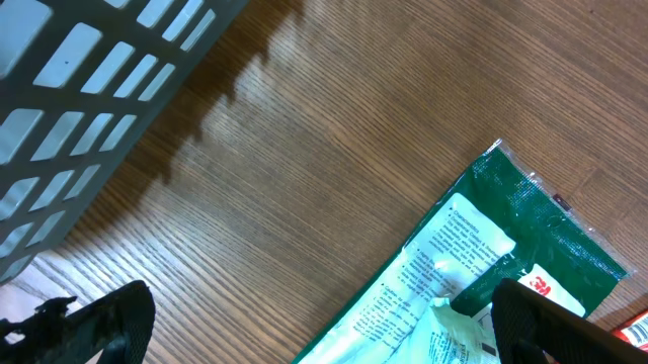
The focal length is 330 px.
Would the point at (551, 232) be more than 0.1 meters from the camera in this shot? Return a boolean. true
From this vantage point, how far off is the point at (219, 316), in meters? 0.249 meters
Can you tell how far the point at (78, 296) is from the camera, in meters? 0.252 meters
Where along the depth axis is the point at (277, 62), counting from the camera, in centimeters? 23.2 centimeters
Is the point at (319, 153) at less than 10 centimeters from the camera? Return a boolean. false
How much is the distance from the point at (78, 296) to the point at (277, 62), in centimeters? 23.6 centimeters
